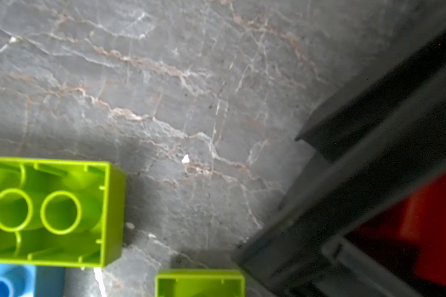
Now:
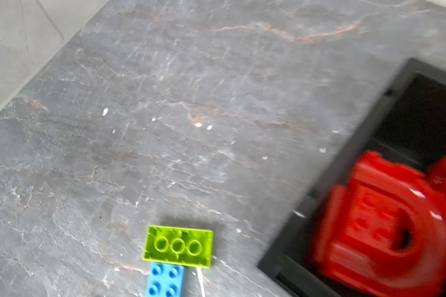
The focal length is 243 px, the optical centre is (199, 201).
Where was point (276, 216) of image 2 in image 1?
[273, 122]
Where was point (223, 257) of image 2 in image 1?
[149, 224]
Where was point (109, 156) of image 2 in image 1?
out of view
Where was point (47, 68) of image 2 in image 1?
out of view
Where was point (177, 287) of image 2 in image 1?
out of view
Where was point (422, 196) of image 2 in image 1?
out of view
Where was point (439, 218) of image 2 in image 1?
out of view
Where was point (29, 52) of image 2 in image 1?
out of view
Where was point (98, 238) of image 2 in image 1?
out of view
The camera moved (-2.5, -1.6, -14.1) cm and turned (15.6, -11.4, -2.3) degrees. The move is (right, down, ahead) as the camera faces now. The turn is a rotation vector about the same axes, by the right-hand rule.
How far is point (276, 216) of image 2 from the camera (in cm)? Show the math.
Match in image 1: (273, 122)
Lens distortion: small, but non-square pixels can throw off triangulation
Depth by eye ≈ 23.9 cm
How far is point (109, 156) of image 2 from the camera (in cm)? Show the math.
Match in image 1: out of view, so can't triangulate
Depth by eye ≈ 29.8 cm
